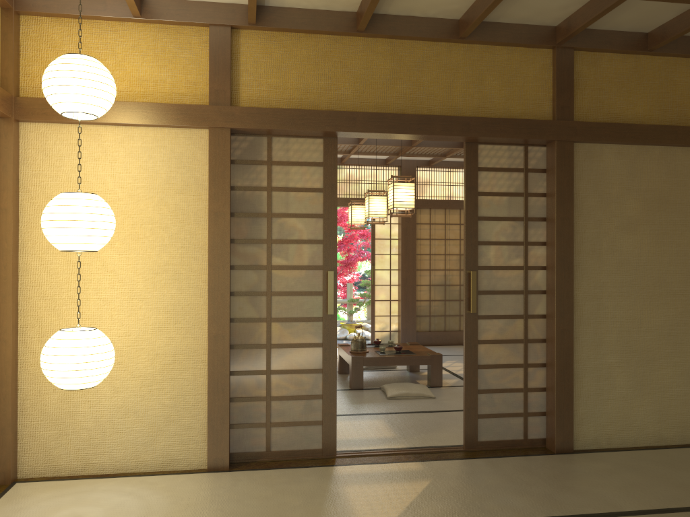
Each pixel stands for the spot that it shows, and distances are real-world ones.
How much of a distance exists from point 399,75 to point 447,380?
3844mm

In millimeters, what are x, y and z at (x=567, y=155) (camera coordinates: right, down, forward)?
(1589, -735, 4276)

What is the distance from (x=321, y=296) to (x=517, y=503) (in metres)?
1.78

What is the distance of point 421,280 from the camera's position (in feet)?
31.8

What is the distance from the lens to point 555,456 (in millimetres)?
4145

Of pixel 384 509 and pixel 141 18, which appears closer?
pixel 384 509

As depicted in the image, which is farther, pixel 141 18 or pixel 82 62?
pixel 141 18

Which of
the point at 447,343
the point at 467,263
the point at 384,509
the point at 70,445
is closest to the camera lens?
the point at 384,509

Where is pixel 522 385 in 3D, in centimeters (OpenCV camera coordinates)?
(131, 94, 441)

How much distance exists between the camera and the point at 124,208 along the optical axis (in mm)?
3839

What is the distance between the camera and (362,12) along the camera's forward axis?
12.5ft

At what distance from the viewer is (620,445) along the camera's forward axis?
173 inches

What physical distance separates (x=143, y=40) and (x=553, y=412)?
379 cm

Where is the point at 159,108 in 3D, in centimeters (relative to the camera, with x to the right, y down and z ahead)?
(-118, -96, 381)

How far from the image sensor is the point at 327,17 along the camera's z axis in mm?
3982

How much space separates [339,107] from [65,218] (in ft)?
6.31

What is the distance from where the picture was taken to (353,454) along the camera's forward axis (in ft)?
13.8

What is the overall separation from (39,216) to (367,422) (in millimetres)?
2957

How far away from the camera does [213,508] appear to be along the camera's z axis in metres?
3.26

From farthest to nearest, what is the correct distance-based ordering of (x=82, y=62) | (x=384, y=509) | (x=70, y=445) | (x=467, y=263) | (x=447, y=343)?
1. (x=447, y=343)
2. (x=467, y=263)
3. (x=70, y=445)
4. (x=384, y=509)
5. (x=82, y=62)

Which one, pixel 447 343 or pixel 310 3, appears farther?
pixel 447 343

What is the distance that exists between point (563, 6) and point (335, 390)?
9.83 feet

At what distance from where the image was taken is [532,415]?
4410 millimetres
